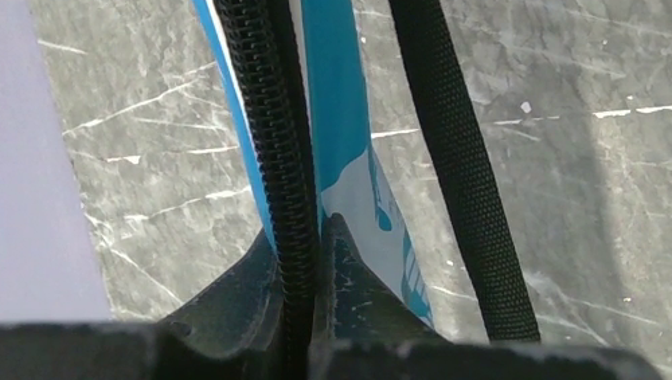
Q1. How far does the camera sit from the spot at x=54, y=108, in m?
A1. 0.574 m.

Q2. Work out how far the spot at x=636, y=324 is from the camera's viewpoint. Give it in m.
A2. 0.384 m.

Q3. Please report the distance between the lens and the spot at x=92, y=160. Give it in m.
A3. 0.570 m.

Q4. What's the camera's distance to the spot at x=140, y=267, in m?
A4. 0.585 m.

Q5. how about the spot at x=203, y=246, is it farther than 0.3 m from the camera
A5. Yes.

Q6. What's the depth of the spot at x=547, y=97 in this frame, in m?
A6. 0.365 m.

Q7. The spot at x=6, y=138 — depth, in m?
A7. 0.536 m.

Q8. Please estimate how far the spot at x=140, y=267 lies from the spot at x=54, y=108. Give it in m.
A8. 0.181 m.

